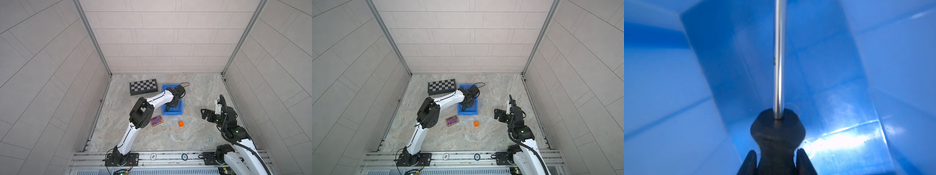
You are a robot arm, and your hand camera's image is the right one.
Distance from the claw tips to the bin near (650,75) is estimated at 9.6 cm.
